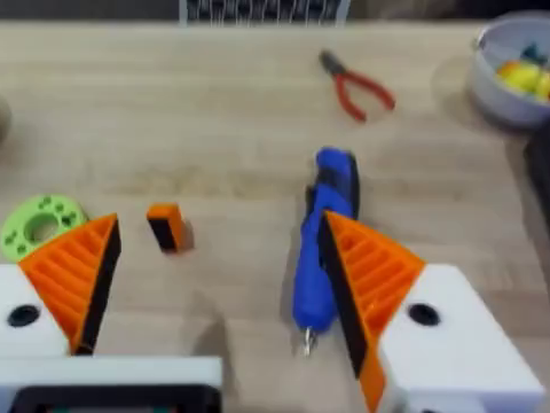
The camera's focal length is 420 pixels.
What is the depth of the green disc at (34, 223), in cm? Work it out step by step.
Real span ≈ 8.6 cm
Edge pixels: (0, 244), (73, 201)
Apparent span = √((73 - 0)² + (244 - 201)²) = 85 px
Depth = focal length × real span / apparent span = 420 × 8.6 / 85 = 42.5 cm
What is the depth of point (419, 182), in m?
0.467
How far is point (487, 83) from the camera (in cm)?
46.7
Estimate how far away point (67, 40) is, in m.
0.636
